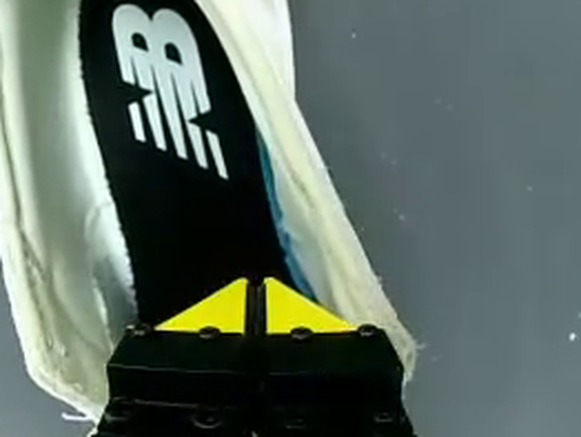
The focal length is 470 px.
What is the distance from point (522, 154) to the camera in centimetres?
18.8

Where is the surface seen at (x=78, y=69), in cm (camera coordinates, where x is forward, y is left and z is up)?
(12.9, 6.5, 4.4)

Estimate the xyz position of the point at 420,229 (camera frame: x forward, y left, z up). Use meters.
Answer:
(0.196, -0.055, -0.006)

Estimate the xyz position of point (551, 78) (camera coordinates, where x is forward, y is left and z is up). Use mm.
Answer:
(178, -116, 55)

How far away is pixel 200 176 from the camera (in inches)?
5.50

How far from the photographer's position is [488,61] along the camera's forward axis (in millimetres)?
176

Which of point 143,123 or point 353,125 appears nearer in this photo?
point 143,123

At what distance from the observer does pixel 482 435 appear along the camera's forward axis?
0.775 ft

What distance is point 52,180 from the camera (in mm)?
116

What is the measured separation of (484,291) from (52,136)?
189 mm

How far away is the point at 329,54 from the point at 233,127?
6.1 centimetres

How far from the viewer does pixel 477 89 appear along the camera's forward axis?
0.179 metres

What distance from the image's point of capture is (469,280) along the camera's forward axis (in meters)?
0.204

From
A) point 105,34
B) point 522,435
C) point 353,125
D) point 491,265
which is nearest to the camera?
point 105,34

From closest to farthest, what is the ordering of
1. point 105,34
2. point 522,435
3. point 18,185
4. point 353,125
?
point 18,185, point 105,34, point 353,125, point 522,435

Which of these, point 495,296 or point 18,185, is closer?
point 18,185

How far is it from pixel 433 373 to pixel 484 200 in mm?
90

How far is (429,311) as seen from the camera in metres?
0.208

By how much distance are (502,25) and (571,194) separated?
86 millimetres

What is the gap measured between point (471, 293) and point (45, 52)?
0.196 m

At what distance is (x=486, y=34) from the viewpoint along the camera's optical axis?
172mm

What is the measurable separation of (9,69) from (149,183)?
0.056m

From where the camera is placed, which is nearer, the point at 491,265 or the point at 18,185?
the point at 18,185
